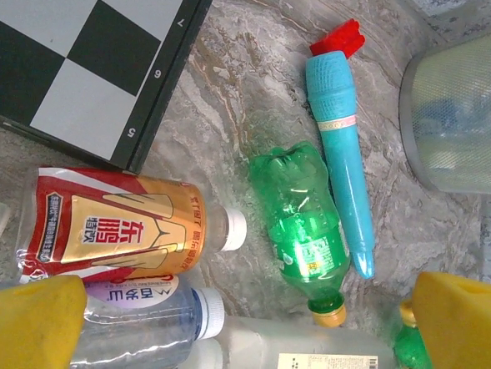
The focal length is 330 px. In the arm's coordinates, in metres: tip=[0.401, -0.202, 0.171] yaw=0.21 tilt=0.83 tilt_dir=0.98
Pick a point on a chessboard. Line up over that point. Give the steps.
Chessboard: pixel (80, 49)
Where the gripper would land: (135, 251)
Error right in the image: about -0.028 m
Error up in the image: about 0.105 m
Image right, in the arm's axes = (cos(yaw), sin(yaw)) = (cos(0.21), sin(0.21)) = (0.978, 0.208)
Image up, in the arm's axes = (-sin(yaw), cos(yaw)) = (-0.208, 0.978)
Move = error right * image right + error up * image up = -0.028 * (0.978, 0.208) + 0.105 * (-0.208, 0.978) = (-0.049, 0.097) m
Target = tip + move = (0.401, -0.202) + (-0.049, 0.097) = (0.352, -0.105) m
Distance to move = sqrt((-0.049)^2 + 0.097^2) = 0.109 m
Already lined up (within 0.02 m)? 0.109 >= 0.02, so no
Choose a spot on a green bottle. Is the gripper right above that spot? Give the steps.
Green bottle: pixel (289, 179)
Where the gripper would land: (135, 251)
Error right in the image: about 0.116 m
Error up in the image: about 0.041 m
Image right, in the arm's axes = (cos(yaw), sin(yaw)) = (cos(0.21), sin(0.21)) = (0.978, 0.208)
Image up, in the arm's axes = (-sin(yaw), cos(yaw)) = (-0.208, 0.978)
Move = error right * image right + error up * image up = 0.116 * (0.978, 0.208) + 0.041 * (-0.208, 0.978) = (0.105, 0.064) m
Target = tip + move = (0.401, -0.202) + (0.105, 0.064) = (0.506, -0.138) m
Distance to move = sqrt(0.105^2 + 0.064^2) = 0.123 m
Lined up (within 0.02 m)? 0.123 >= 0.02, so no
